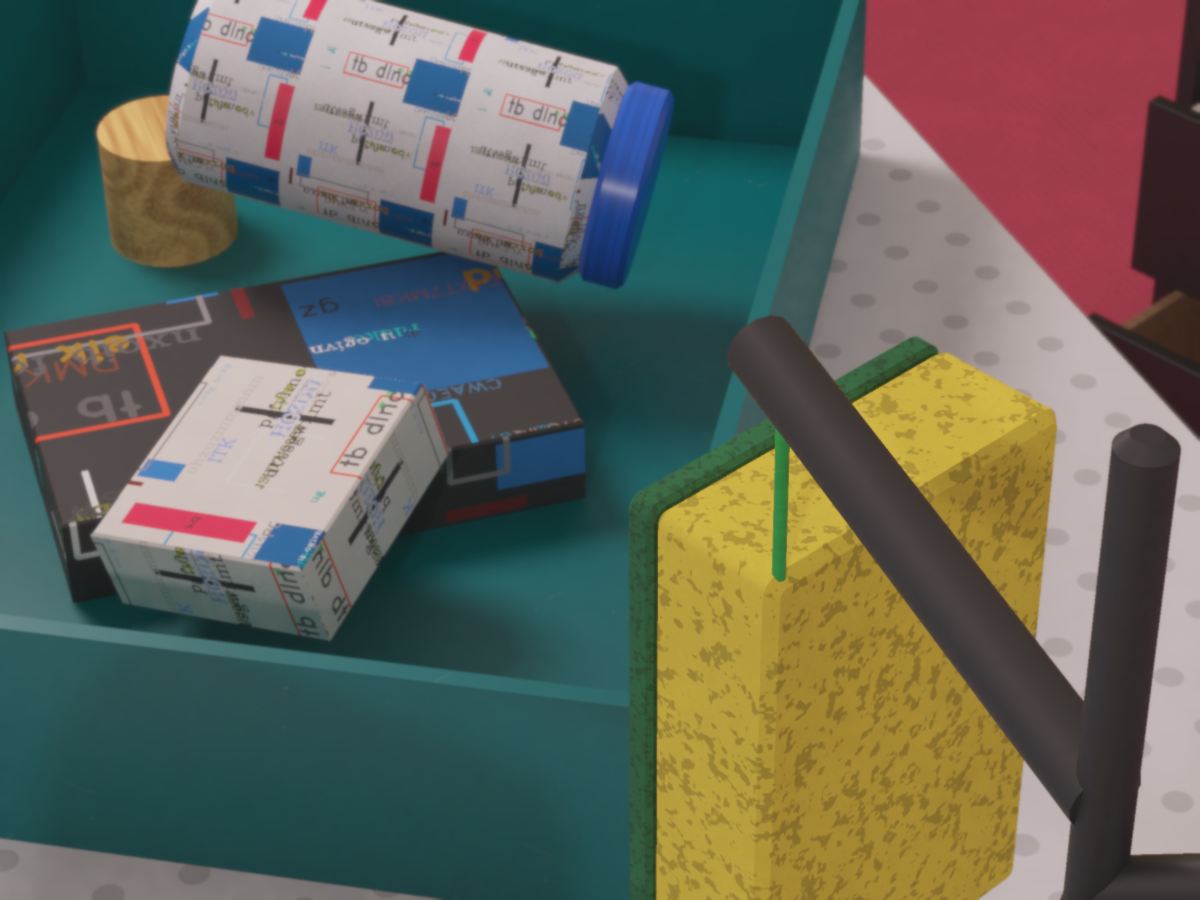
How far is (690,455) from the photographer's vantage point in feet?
3.079

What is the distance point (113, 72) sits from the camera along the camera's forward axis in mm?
1131

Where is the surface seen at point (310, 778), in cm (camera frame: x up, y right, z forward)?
(-8.4, -7.4, 77.0)

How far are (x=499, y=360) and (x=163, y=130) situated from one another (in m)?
0.170

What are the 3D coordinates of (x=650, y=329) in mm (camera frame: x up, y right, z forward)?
(40, 17, 996)

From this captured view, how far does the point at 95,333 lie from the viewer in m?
0.946

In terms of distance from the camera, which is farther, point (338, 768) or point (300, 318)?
point (300, 318)

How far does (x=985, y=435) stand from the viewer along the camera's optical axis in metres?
0.512

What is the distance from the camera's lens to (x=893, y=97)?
2.677m

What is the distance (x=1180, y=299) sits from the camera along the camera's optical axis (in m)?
2.182

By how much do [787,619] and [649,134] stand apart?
1.526ft

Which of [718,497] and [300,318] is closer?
[718,497]

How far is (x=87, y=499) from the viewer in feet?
2.873

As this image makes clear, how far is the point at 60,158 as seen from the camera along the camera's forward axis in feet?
3.579

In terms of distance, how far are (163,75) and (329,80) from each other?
8.43 inches

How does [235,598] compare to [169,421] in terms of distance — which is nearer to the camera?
[235,598]

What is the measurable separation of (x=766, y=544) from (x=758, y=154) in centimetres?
61.2
